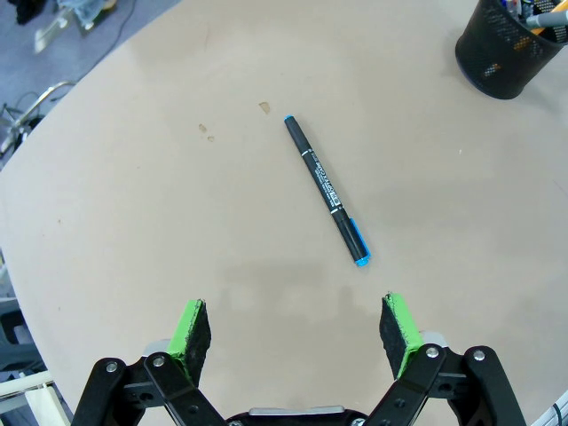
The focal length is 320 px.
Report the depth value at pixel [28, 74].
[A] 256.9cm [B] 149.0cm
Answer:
B
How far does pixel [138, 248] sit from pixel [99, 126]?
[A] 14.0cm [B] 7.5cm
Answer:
A
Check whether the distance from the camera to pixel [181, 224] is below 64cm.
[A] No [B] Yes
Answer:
B
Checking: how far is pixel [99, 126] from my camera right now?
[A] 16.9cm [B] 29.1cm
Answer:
B
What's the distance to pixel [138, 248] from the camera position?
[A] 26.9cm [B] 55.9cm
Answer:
A
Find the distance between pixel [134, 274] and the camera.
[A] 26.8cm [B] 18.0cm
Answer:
A
